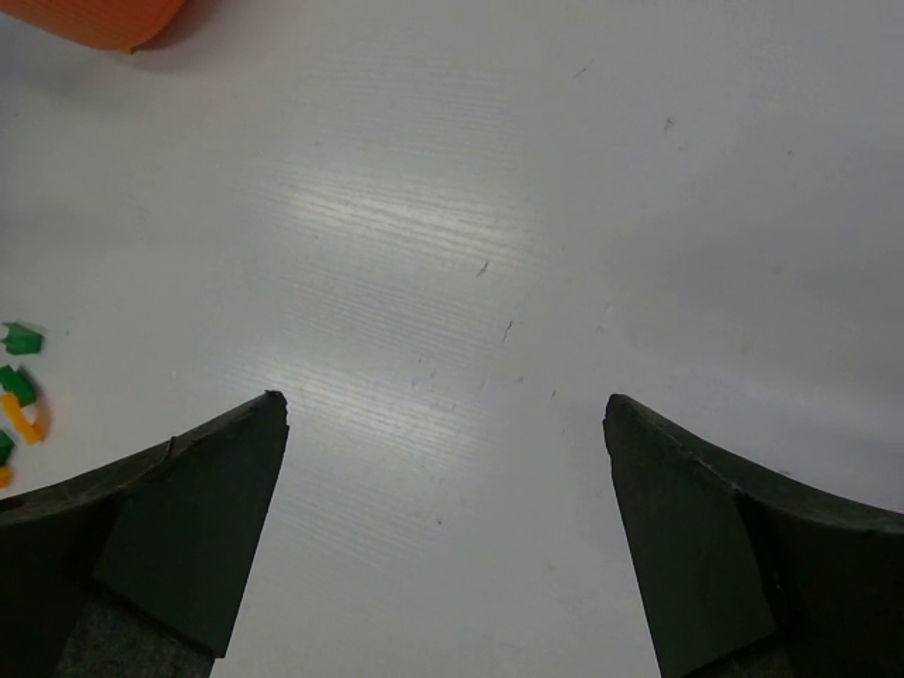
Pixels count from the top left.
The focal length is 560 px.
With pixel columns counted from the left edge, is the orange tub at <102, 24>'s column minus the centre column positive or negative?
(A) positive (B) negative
B
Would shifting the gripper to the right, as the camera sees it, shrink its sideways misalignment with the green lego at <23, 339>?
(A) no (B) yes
A
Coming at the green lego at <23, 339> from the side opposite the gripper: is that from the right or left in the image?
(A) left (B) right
A
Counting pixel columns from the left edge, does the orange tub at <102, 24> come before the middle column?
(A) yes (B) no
A
